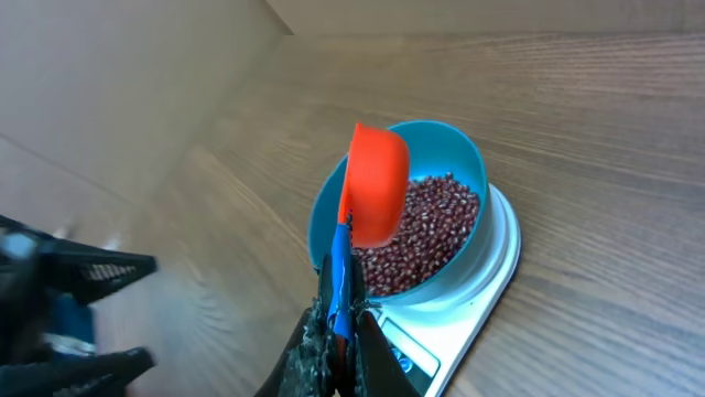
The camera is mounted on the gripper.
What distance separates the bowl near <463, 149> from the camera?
0.298 meters
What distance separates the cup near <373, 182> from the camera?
0.161 meters
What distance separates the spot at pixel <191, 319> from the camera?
0.555 meters
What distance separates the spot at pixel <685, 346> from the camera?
0.228 meters
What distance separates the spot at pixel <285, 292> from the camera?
0.463 meters
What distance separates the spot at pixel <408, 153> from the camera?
0.178 meters
